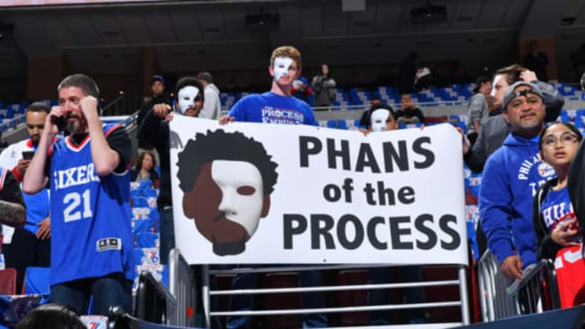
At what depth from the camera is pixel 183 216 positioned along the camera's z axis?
12.4 ft

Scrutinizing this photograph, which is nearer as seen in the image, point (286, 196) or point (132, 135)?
point (286, 196)

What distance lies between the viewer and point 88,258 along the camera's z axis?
3.31m

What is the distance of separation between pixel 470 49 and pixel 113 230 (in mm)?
19394

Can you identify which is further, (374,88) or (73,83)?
(374,88)

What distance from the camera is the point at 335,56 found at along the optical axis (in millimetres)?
21625

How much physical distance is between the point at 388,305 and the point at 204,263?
939 mm

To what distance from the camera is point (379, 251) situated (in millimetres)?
3809

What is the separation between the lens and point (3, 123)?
52.9 ft

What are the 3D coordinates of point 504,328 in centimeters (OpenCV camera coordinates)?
(61, 47, 216)

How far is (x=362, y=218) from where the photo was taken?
388 cm

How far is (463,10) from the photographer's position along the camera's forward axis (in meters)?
19.2

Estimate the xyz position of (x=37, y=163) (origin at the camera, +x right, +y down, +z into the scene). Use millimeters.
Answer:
(-1203, -4, 3559)

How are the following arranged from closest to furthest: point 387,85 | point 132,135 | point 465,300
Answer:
point 465,300, point 132,135, point 387,85

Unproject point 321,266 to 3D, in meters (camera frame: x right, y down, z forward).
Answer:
(0.15, 0.52, 3.84)

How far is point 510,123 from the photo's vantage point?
12.9ft

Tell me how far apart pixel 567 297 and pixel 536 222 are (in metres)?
0.48

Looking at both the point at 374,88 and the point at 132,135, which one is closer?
the point at 132,135

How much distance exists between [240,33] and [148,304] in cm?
1776

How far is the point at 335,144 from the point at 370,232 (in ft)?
1.73

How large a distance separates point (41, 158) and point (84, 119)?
0.27m

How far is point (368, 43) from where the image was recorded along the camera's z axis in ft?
68.7

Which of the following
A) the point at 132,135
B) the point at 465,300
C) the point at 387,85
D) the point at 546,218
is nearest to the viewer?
the point at 546,218
